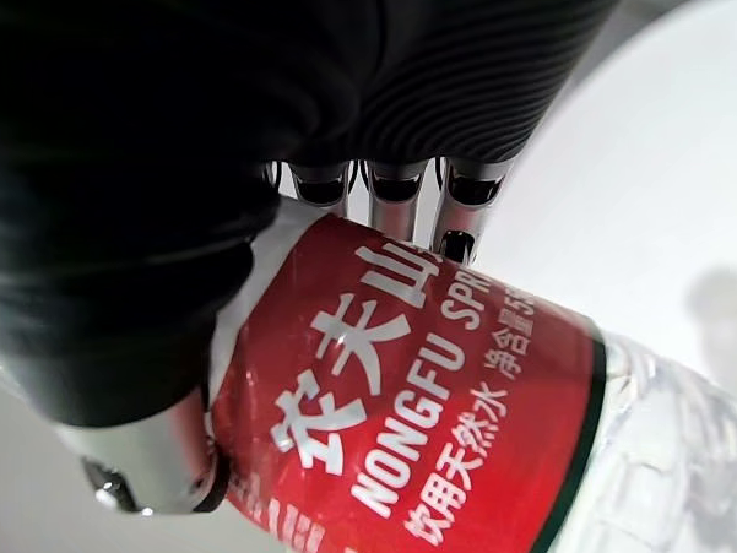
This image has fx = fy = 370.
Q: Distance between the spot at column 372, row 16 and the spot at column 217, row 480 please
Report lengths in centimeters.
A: 9 centimetres
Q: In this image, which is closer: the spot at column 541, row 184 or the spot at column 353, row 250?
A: the spot at column 353, row 250
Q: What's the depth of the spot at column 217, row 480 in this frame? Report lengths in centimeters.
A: 8 centimetres
